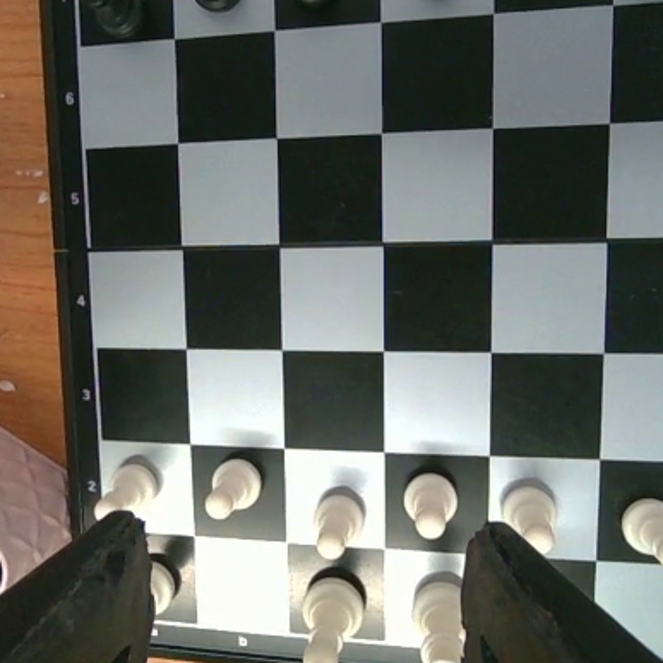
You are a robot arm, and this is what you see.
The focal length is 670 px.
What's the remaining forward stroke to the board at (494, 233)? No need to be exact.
Around 4 in forward.

